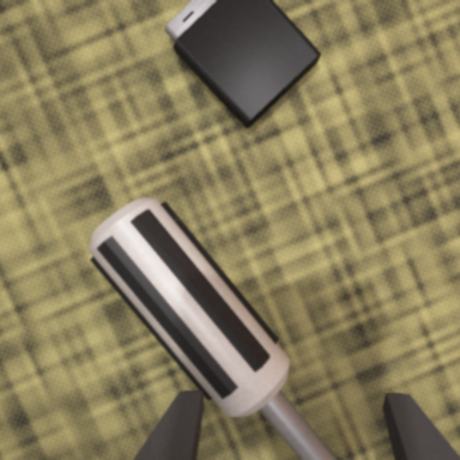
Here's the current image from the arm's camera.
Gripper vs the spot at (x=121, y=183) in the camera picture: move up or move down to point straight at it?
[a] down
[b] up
b
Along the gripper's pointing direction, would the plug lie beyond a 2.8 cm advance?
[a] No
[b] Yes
b
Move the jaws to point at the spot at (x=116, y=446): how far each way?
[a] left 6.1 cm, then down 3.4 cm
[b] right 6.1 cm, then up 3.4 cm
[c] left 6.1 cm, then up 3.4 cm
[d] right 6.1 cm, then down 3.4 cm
a
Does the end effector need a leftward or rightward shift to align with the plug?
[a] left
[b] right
a
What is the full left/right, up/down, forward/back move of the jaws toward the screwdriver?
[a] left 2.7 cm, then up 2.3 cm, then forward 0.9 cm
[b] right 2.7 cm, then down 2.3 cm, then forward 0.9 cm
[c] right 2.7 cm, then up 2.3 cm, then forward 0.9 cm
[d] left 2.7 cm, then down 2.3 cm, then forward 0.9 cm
a
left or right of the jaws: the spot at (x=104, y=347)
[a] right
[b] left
b
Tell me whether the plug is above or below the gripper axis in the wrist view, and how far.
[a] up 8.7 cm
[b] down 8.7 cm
a
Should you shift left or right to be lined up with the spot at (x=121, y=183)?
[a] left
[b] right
a
